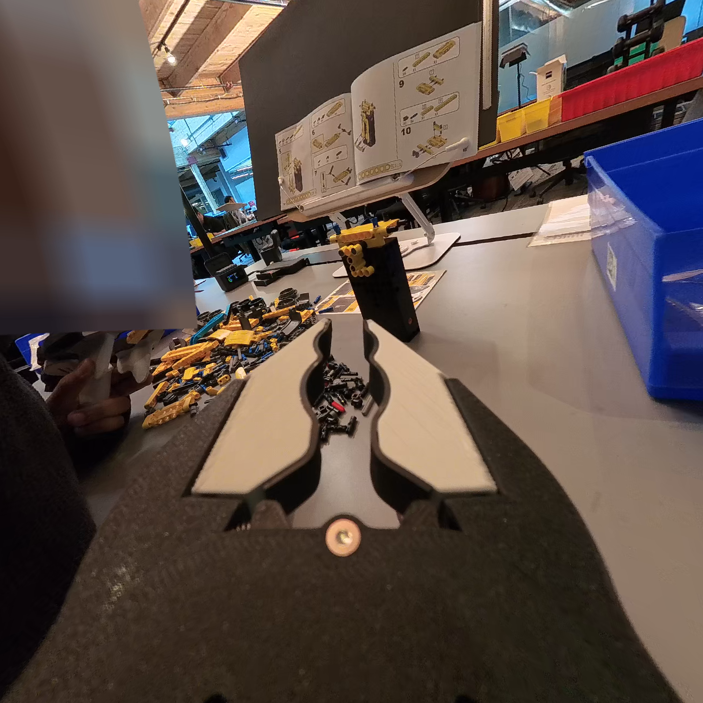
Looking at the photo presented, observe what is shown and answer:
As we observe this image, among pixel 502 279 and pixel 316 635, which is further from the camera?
pixel 502 279

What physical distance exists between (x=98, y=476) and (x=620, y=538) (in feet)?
1.350

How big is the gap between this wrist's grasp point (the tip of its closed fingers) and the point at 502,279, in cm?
28.9

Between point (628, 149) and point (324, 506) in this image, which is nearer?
point (324, 506)

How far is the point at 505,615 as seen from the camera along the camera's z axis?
0.142ft

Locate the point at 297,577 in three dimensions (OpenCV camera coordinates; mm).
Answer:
(-9, 36, 47)

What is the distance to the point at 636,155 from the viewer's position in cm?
30.0

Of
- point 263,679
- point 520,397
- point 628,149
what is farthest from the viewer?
point 628,149

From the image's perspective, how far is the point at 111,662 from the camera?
3.9cm

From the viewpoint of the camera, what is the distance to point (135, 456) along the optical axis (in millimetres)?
305

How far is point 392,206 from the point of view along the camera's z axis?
2.135 m

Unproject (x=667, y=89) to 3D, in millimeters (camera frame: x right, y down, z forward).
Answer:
(1097, -910, 1023)

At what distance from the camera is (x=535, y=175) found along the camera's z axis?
12.494ft

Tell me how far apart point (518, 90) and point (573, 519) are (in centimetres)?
457.9

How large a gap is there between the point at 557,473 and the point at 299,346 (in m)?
0.155

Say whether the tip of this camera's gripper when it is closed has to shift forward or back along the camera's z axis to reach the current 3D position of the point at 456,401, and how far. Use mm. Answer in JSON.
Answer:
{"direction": "back", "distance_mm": 66}

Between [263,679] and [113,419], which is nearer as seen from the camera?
[263,679]

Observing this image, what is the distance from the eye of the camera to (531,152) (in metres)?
1.484

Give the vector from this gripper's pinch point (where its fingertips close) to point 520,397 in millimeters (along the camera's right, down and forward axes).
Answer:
(119, 47, 56)

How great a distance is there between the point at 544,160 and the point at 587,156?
153.2 cm

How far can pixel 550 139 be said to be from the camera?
54.74 inches

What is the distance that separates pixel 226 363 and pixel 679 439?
1.449ft

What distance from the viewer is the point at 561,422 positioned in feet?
0.599

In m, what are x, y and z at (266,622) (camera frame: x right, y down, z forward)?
(-0.012, 0.039, 0.043)

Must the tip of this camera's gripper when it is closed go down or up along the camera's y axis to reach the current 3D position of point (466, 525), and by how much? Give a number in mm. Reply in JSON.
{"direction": "down", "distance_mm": 49}

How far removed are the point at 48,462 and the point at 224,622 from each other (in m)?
0.231

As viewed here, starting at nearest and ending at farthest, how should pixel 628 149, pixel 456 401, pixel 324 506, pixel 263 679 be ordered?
pixel 263 679
pixel 456 401
pixel 324 506
pixel 628 149
